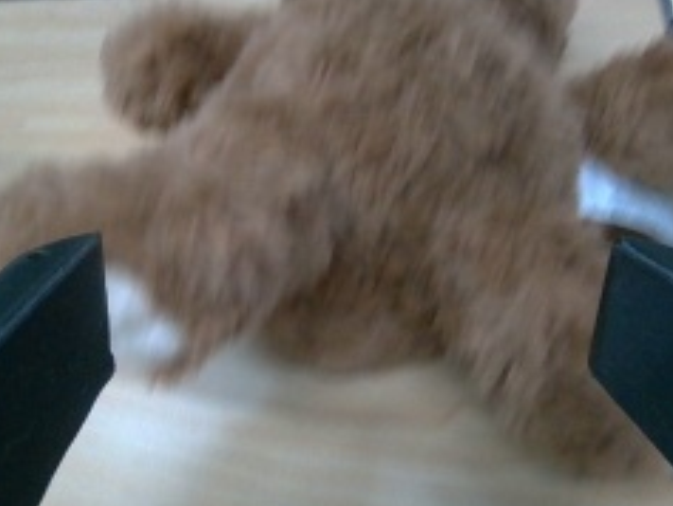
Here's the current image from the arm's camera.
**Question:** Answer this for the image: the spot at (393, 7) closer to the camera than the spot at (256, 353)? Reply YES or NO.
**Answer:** YES.

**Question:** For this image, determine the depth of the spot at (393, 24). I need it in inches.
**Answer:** 8 in.

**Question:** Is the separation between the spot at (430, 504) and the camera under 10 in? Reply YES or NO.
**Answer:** YES.

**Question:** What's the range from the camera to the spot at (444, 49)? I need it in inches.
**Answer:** 7 in.

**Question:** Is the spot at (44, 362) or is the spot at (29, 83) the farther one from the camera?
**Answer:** The spot at (29, 83).

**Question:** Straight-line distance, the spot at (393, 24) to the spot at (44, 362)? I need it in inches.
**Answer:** 6 in.

